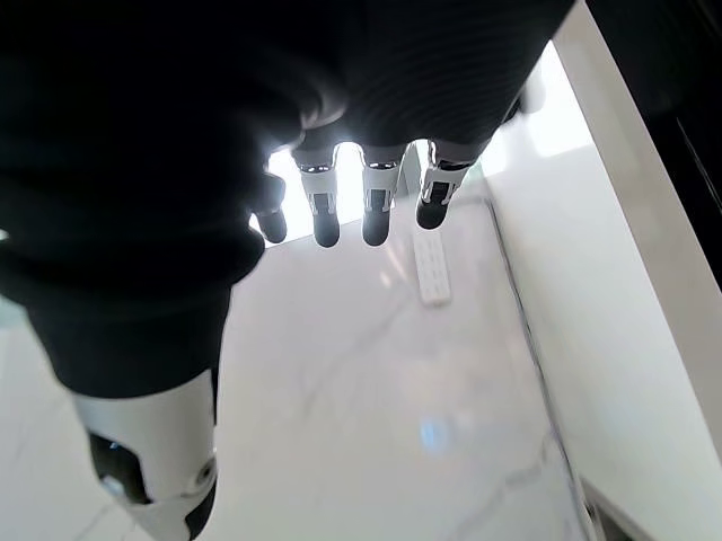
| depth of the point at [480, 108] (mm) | 89 |
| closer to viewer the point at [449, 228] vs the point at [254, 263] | point at [254, 263] |
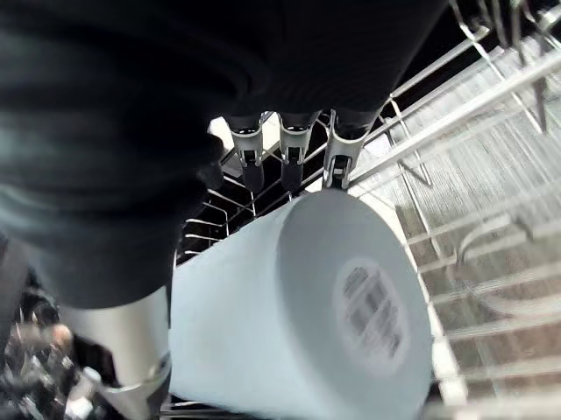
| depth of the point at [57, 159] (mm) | 47 |
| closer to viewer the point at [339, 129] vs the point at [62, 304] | point at [62, 304] |
